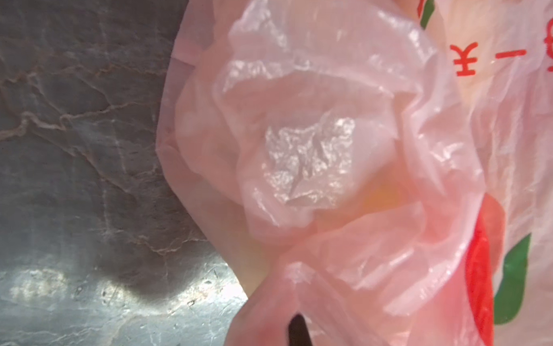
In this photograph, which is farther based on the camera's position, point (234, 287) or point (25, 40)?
point (234, 287)

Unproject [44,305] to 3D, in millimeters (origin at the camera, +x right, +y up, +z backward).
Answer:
(-103, -55, -125)

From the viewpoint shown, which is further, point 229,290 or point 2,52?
point 229,290

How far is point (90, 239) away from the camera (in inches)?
5.07

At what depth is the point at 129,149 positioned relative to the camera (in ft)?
0.426

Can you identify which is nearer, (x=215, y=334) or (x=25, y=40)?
(x=25, y=40)

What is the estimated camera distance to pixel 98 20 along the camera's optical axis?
11.9 centimetres

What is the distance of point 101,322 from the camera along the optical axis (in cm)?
13.5

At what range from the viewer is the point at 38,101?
11.5 centimetres

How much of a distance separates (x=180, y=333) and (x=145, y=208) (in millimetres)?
69

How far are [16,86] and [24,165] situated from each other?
2.9 centimetres

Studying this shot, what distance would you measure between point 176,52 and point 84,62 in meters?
0.037

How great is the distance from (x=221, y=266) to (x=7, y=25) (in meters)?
0.133

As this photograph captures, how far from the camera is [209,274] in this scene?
0.154 meters

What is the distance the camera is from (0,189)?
0.374 feet

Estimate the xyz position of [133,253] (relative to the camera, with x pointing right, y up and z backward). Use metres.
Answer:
(-0.070, -0.037, -0.137)

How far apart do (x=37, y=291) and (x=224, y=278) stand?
3.26 inches

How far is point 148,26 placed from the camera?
4.97 inches

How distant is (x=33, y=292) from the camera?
0.403ft

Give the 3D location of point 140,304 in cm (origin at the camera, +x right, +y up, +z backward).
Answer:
(-6.9, -6.3, -14.1)
